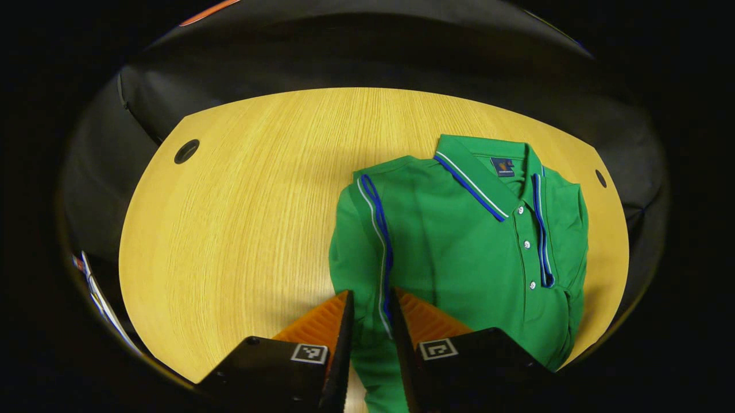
Prompt: What's the spatial distance between the spot at pixel (344,288) and the spot at pixel (223,298)? Answer in inches.
Response: That's roughly 5.1 in.

Prompt: How much distance separates the camera from the spot at pixel (413,284)? Answer in inches.
Response: Close to 5.2 in.

Prompt: Between the spot at pixel (436,318) and the spot at pixel (223,298), which is further from where the shot was taken?
Response: The more distant is the spot at pixel (223,298).

Prompt: The spot at pixel (413,284) and the spot at pixel (450,137): distance? Answer in inches.
Response: Roughly 7.0 in in a straight line.

Prompt: Checking: how far is the spot at pixel (357,302) from the spot at pixel (366,285)? Answer in inches.
Response: I get 0.6 in.

Prompt: How far away from the viewer does the spot at pixel (450,137) sit? Answer in inches.
Response: The depth is 7.1 in.

Prompt: What's the distance to the spot at pixel (357,302) from the camera position? Answer in inches.
Response: Depth: 4.8 in.

